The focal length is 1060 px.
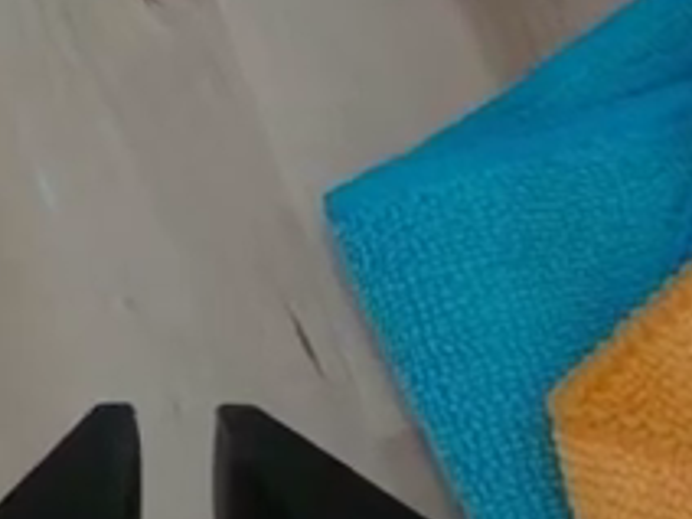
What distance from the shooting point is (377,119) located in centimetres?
19.6

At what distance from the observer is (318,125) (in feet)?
0.64

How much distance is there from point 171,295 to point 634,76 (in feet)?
0.28

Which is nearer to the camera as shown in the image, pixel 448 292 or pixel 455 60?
pixel 448 292

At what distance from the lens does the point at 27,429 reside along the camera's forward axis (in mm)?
176

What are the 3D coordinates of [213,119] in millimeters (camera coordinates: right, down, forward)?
(-25, -26, 195)

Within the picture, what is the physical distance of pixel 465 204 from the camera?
0.18 metres

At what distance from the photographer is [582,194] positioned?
178 millimetres

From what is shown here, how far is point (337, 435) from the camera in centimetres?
17.8

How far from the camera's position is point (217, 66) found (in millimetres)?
199

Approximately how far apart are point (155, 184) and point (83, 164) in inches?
0.56

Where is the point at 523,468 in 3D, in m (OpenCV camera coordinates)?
(0.025, 0.031, 0.165)

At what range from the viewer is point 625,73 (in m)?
0.19

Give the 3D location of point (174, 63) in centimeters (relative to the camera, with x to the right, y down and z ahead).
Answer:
(-3.3, -3.7, 19.9)

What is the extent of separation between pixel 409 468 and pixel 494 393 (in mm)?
20

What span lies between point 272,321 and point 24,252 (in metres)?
0.05

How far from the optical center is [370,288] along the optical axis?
177 millimetres

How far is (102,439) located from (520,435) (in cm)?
8.8

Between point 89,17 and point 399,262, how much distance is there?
79 millimetres
